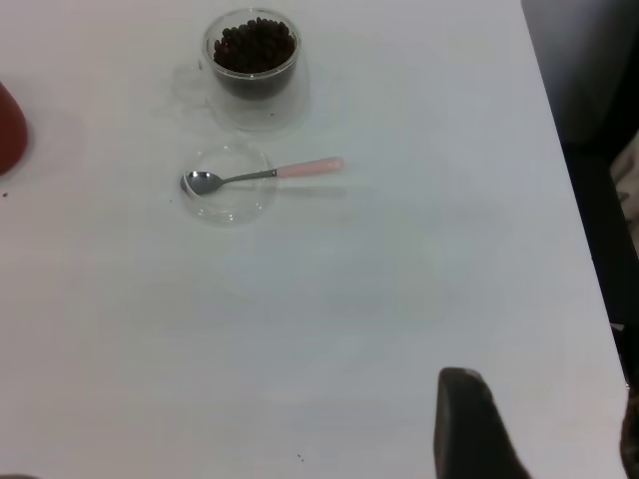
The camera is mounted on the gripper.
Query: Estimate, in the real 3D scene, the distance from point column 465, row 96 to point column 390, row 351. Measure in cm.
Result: 28.2 cm
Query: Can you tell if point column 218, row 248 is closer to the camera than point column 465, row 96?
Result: yes
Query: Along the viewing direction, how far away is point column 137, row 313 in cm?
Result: 49.3 cm
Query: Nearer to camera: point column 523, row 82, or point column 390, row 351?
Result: point column 390, row 351
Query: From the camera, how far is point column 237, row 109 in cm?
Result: 57.0 cm
